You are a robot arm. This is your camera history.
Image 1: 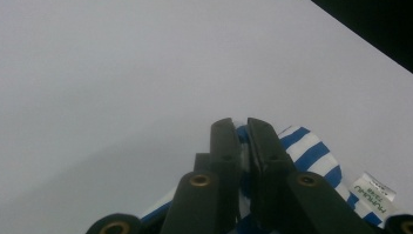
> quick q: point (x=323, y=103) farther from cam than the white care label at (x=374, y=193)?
Yes
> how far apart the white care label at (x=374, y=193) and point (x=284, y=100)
10.4 cm
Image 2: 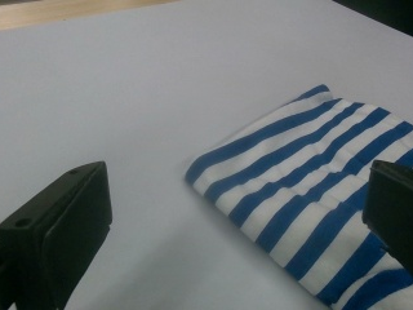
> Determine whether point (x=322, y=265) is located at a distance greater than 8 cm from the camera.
Yes
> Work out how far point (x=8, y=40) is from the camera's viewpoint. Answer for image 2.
23.9 cm
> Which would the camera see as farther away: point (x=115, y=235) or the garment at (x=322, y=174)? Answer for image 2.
The garment at (x=322, y=174)
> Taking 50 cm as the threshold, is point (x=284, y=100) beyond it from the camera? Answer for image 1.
No
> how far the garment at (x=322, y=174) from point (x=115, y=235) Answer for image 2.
12.9 cm
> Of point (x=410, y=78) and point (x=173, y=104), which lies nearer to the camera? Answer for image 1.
Point (x=173, y=104)
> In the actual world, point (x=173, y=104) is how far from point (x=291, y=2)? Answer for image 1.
30.0 cm
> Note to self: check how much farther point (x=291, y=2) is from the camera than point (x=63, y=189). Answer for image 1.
25.5 cm
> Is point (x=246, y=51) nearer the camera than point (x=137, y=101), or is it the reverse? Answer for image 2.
Point (x=137, y=101)
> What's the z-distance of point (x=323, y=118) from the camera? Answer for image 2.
22.1 cm
